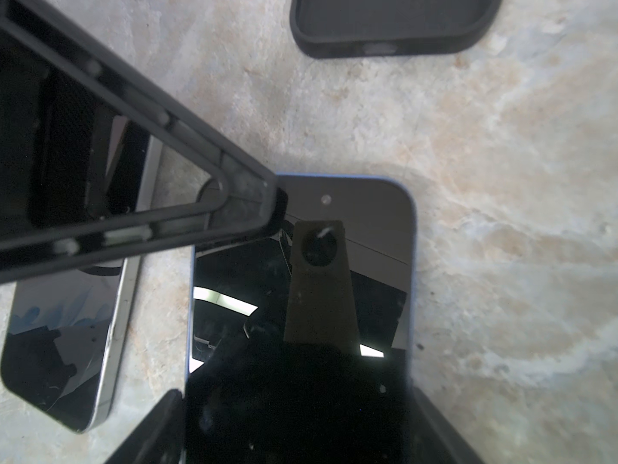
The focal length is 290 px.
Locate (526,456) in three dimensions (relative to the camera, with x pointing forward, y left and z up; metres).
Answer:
(0.089, -0.065, -0.063)

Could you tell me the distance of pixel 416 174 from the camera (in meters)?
0.107

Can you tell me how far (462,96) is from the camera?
0.107m

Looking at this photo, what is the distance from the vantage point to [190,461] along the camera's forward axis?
73 mm

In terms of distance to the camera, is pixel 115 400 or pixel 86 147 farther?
pixel 115 400

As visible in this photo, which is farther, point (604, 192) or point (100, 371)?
point (100, 371)

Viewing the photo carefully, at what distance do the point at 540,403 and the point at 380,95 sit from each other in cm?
10.9

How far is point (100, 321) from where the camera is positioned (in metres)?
0.123

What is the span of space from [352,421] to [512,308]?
6.0 centimetres

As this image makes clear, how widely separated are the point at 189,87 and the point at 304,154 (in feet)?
0.222

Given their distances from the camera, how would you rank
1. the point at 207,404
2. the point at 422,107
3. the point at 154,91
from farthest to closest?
1. the point at 422,107
2. the point at 207,404
3. the point at 154,91

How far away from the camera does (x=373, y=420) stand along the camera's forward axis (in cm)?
8.4

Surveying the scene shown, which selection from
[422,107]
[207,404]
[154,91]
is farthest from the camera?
[422,107]

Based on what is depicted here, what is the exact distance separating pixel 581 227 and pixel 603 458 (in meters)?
0.061

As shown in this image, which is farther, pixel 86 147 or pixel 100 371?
pixel 100 371

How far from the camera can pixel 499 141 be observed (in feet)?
0.334

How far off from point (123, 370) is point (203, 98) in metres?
0.123

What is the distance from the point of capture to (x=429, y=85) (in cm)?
11.0

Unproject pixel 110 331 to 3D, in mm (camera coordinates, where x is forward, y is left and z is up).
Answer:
(121, 87, -41)

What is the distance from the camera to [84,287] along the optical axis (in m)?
0.127

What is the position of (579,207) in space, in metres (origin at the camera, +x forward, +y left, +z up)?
(0.094, -0.082, 0.007)

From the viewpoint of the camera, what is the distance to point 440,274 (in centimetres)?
10.1

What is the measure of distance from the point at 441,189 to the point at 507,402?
0.066 metres
